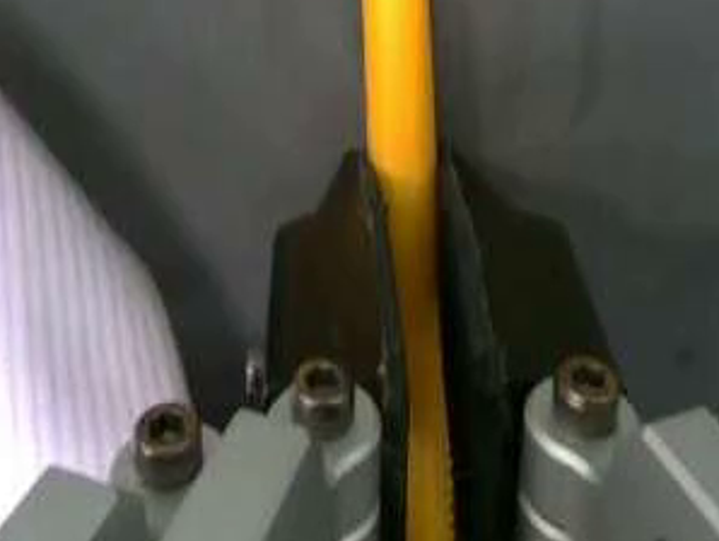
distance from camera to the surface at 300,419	89 millimeters.
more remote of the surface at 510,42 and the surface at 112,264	The surface at 510,42.
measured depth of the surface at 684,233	141 millimeters.
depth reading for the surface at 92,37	149 millimeters.
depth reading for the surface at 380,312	102 millimeters.
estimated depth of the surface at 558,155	143 millimeters.
